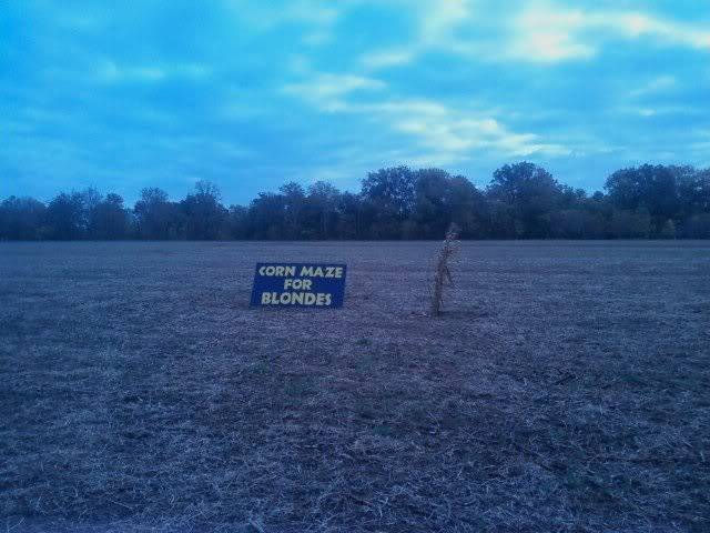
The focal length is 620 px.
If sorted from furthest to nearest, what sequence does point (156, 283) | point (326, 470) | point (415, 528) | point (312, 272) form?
point (156, 283), point (312, 272), point (326, 470), point (415, 528)

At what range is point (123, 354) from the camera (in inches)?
364

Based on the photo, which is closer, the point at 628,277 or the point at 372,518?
the point at 372,518

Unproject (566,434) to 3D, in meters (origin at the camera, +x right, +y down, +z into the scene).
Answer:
(2.00, 1.59, 5.89)

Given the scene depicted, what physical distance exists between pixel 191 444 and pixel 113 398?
187 centimetres

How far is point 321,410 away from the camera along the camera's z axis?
21.6 feet

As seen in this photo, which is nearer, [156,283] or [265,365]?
[265,365]

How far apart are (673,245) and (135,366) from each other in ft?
167

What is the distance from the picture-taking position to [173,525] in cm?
434

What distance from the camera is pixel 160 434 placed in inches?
236

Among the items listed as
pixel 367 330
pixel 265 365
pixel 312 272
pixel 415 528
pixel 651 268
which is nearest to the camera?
pixel 415 528

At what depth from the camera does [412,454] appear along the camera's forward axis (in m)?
5.44

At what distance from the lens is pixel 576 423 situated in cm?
615

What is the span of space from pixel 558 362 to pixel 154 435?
530 cm

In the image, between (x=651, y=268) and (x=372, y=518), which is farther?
(x=651, y=268)

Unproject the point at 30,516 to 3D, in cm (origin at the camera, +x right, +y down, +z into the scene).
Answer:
(-234, 181, 450)

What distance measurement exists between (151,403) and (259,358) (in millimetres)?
2143

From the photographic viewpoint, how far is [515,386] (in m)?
7.35

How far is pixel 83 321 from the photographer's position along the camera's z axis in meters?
12.5

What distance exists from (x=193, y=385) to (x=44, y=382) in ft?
6.43

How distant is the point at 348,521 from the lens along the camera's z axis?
172 inches

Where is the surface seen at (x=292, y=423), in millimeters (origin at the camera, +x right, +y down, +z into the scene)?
(-625, 1564, 6207)

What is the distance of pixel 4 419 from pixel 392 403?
4058mm
